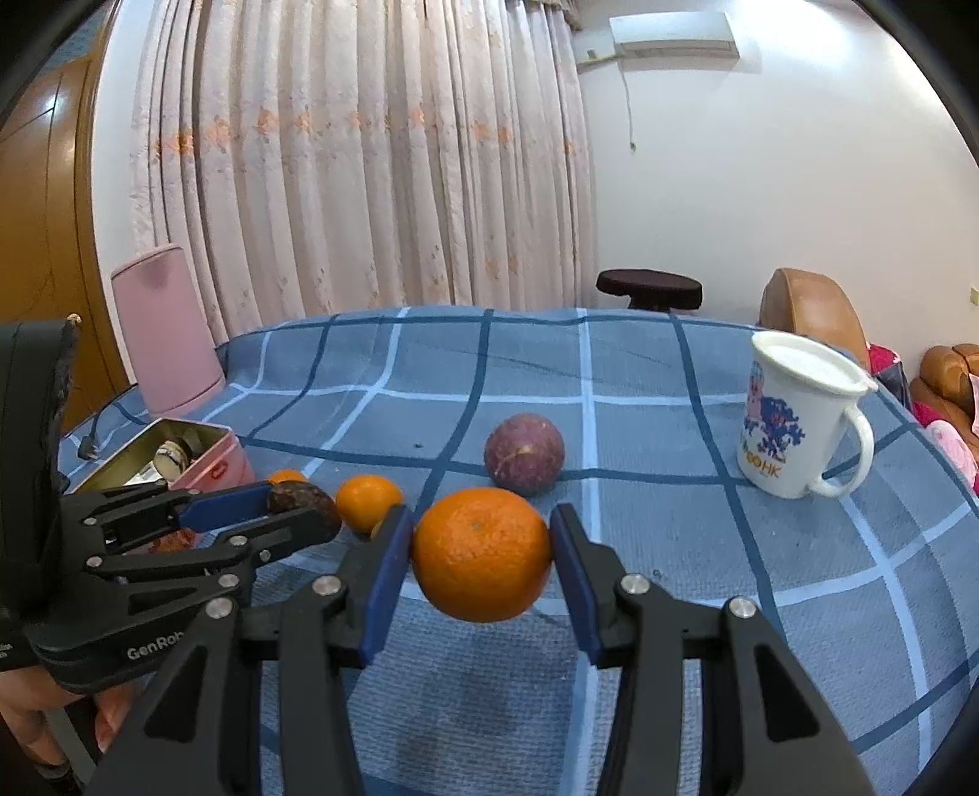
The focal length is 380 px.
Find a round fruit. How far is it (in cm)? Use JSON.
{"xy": [525, 449], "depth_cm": 21.1}
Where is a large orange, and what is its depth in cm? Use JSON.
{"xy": [481, 545], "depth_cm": 10.4}
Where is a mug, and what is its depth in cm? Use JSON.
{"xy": [800, 440], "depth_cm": 17.3}
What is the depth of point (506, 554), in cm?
10.3
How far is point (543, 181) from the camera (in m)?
1.786
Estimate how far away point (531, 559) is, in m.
0.105
